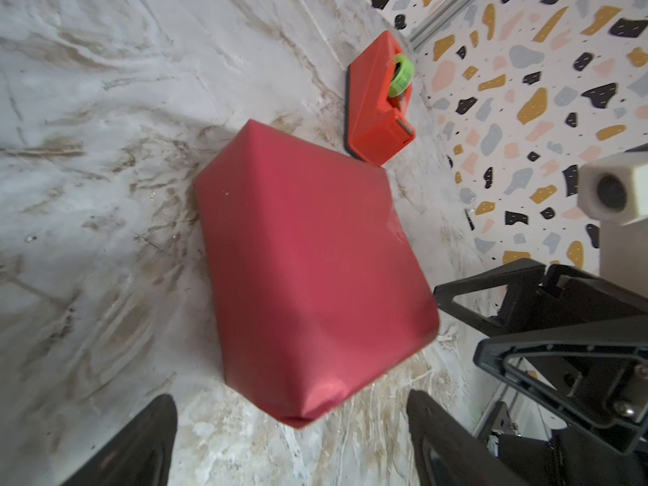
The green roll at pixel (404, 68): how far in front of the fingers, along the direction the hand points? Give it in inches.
12.9 inches
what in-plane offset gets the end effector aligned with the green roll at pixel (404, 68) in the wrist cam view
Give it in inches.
right: 5.6 inches, up: 5.2 inches
